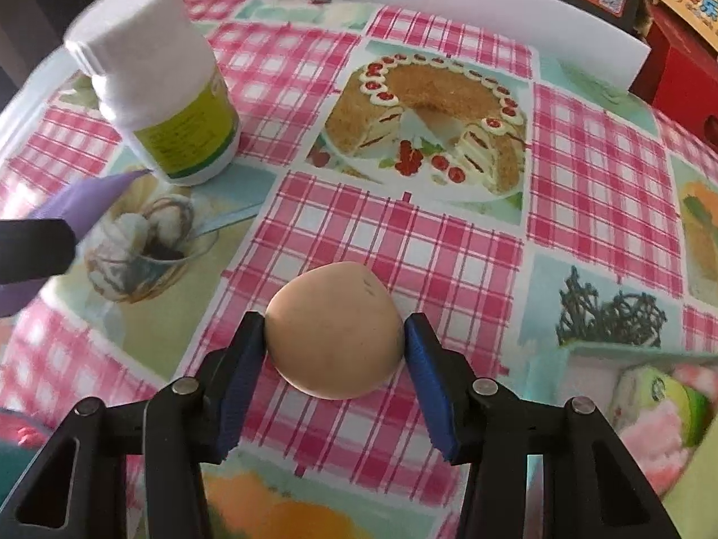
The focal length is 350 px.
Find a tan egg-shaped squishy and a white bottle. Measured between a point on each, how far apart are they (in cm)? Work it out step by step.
Tan egg-shaped squishy: at (332, 324), depth ≈ 11.1 cm
White bottle: at (151, 67), depth ≈ 10.9 cm
Offset in the image plane ≈ 11.6 cm
Depth offset = 11.1 - 10.9 = 0.2 cm
Straight-line distance = √(offset in the image plane² + depth offset²) = √(11.6² + 0.2²) = 11.6 cm
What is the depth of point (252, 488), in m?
0.107
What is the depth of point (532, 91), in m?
0.189
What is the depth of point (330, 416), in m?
0.121
